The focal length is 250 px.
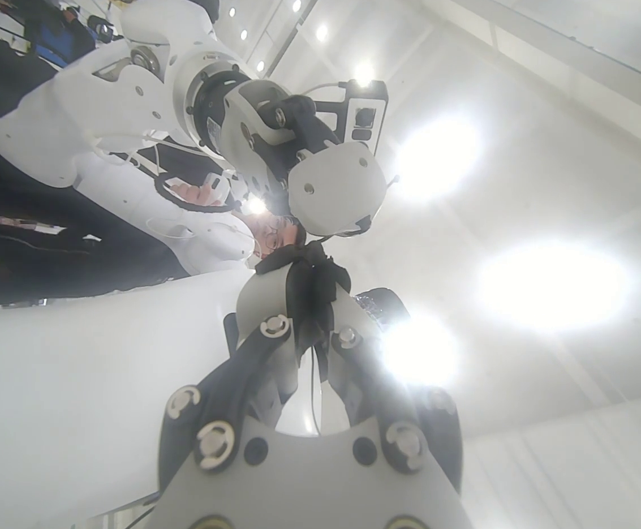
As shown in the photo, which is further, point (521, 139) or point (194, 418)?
point (521, 139)

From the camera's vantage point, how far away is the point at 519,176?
429.4 centimetres

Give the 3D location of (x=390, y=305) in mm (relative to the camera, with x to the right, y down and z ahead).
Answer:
(153, 93, 557)

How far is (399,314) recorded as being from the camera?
0.55 m

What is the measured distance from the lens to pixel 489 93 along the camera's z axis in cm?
456.3

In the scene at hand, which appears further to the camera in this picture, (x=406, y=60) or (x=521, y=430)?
(x=406, y=60)

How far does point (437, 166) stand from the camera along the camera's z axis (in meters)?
4.96

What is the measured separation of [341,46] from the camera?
19.607 ft

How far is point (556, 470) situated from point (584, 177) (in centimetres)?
457.9

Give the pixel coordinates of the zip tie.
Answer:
(312, 392)

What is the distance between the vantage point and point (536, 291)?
4242 millimetres

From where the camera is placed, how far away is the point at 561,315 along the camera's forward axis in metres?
4.09

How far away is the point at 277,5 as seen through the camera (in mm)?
6033

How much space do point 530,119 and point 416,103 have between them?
6.462 ft

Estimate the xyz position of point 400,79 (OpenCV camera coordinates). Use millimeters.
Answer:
(1641, -3809, 5366)

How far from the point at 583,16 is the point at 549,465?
670.3cm

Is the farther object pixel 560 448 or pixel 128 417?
pixel 560 448

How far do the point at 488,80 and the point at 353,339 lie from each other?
626.1 centimetres
